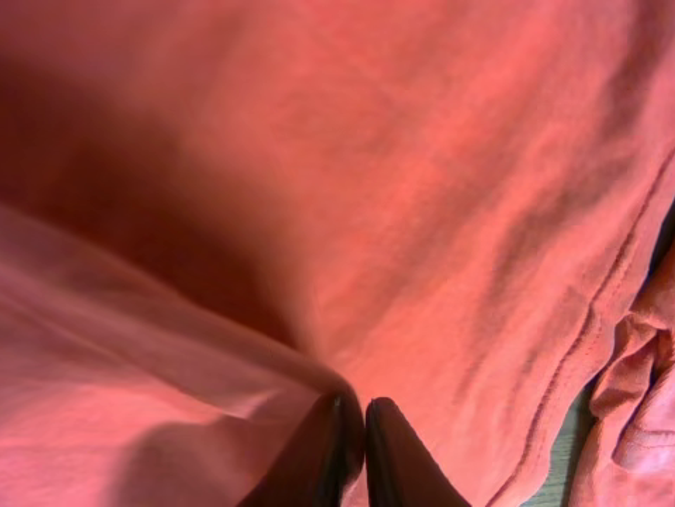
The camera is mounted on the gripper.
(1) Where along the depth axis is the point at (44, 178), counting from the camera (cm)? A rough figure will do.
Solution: 10 cm
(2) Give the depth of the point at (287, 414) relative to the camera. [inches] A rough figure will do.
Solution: 5 in
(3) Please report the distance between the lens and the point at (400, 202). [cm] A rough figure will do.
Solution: 13 cm
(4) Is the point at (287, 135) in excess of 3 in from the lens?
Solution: Yep
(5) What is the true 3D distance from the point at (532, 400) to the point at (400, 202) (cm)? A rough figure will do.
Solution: 9 cm
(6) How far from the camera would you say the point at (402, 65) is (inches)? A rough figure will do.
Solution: 5 in
